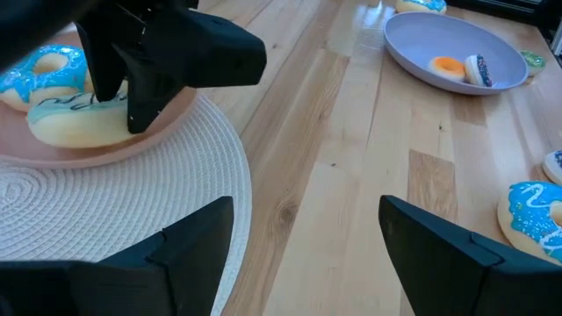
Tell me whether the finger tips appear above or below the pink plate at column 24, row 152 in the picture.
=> below
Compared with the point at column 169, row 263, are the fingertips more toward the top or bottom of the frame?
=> top
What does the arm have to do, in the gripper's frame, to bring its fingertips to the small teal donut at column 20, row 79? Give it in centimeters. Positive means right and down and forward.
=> [-21.8, -4.0, 13.4]
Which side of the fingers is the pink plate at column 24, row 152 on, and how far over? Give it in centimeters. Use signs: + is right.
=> -21.1
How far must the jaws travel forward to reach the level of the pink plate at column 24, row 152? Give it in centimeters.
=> 10.9
